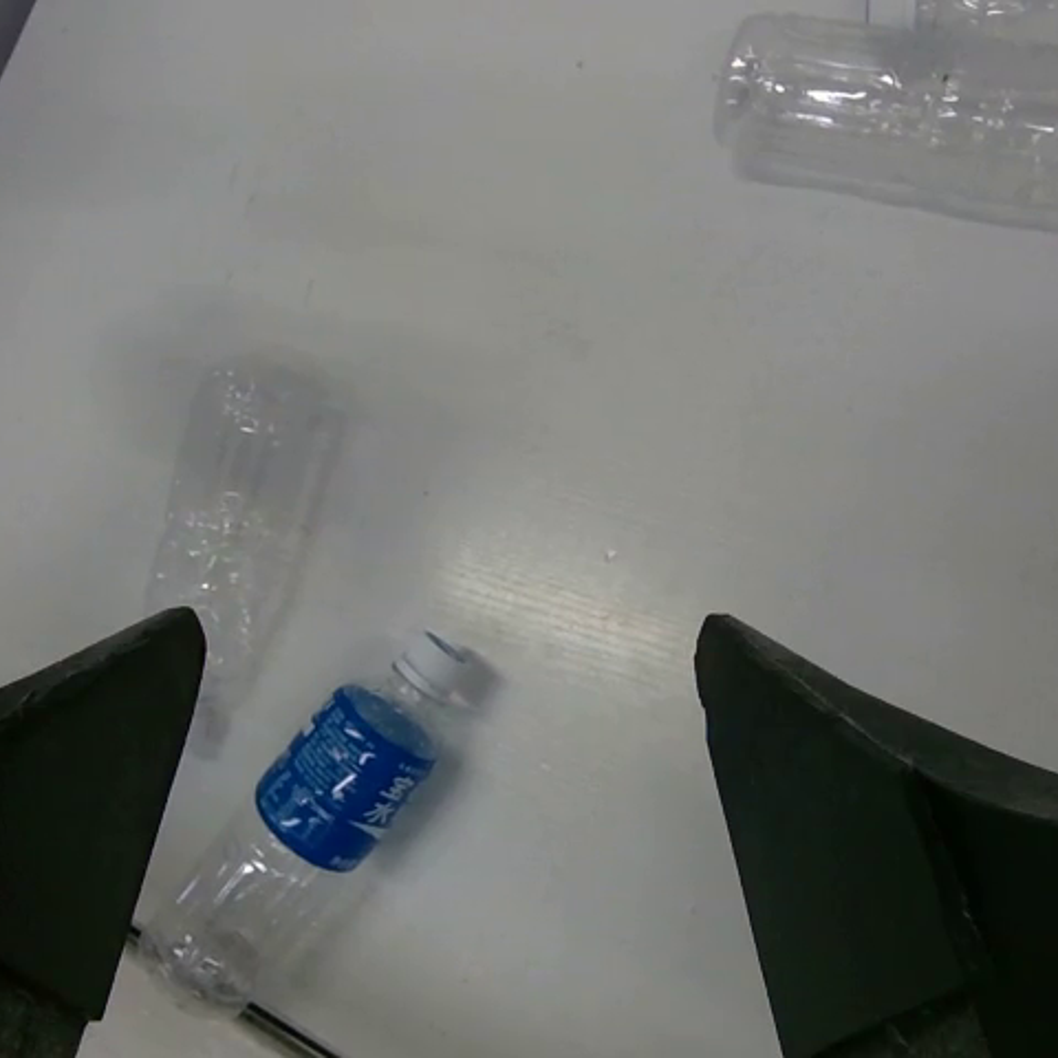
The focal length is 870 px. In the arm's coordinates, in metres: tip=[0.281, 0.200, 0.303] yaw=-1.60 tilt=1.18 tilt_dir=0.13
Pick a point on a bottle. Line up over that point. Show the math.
Bottle: at (329, 799)
Going straight down, the gripper lands at: (690, 719)
Offset right in the image ≈ -0.155 m
Offset up in the image ≈ -0.037 m
Image right, in the arm's axes = (cos(yaw), sin(yaw)) = (cos(-1.60), sin(-1.60)) = (-0.029, -1.000)
Image up, in the arm's axes = (-sin(yaw), cos(yaw)) = (1.000, -0.029)
Move = offset right * image right + offset up * image up = -0.155 * (-0.029, -1.000) + (-0.037) * (1.000, -0.029) = (-0.033, 0.156) m
Target = tip + move = (0.281, 0.200) + (-0.033, 0.156) = (0.248, 0.356) m
Length of the move = sqrt((-0.033)^2 + 0.156^2) = 0.159 m
Lined up before the move (within 0.02 m)? 0.159 >= 0.02, so no
